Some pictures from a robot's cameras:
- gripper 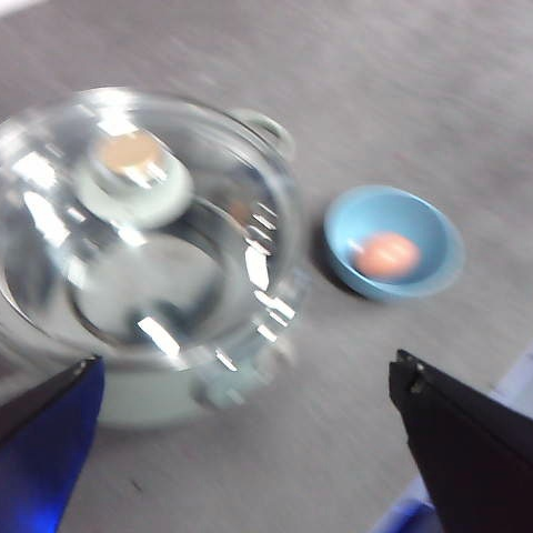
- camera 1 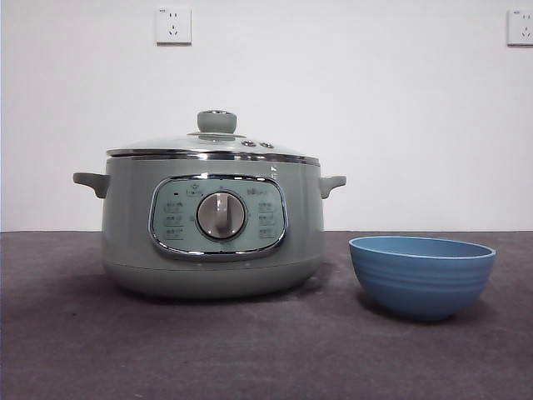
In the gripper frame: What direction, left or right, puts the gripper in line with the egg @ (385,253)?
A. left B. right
B
